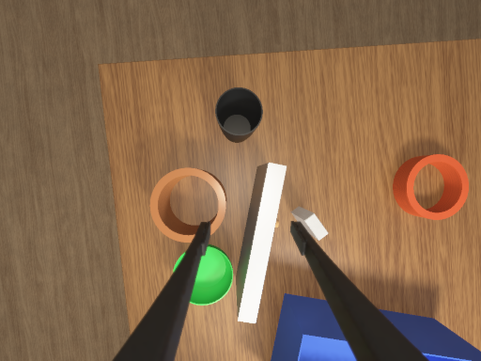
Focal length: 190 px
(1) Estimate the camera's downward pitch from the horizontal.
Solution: 87°
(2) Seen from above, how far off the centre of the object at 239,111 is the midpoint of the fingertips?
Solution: 11.1 cm
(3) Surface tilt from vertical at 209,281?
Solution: 89°
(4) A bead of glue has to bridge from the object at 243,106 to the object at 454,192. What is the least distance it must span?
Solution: 23.6 cm
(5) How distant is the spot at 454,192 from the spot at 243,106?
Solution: 34.6 cm
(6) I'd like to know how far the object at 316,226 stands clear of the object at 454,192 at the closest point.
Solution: 14.1 cm
